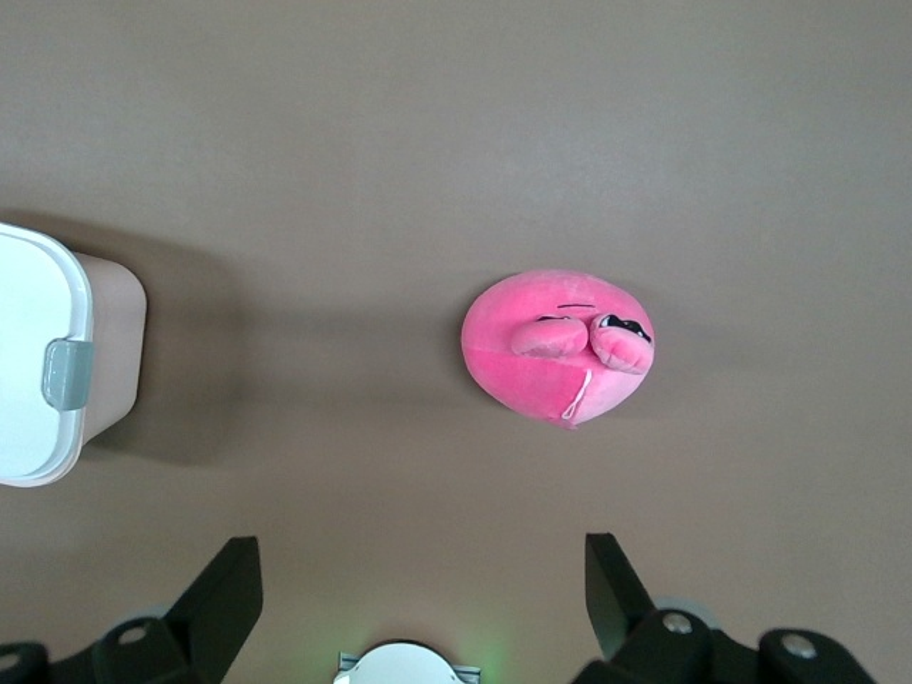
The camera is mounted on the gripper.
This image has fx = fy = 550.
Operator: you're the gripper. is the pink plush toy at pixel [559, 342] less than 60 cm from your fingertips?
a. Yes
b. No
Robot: a
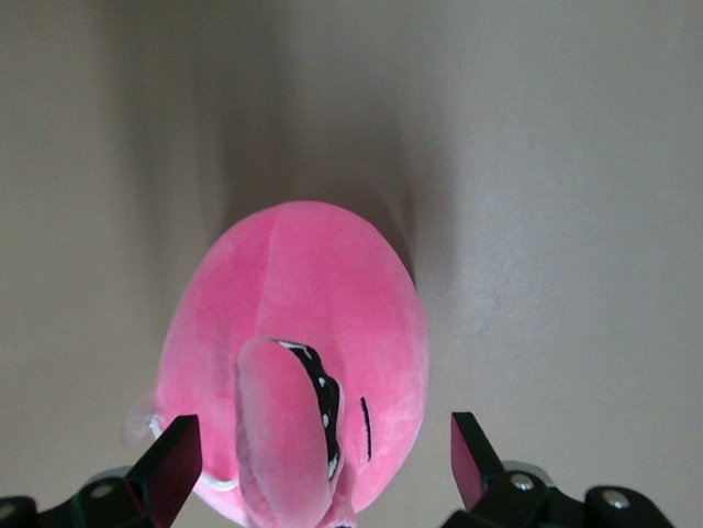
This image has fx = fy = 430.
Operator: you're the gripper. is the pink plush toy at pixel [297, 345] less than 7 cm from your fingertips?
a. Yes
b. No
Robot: a
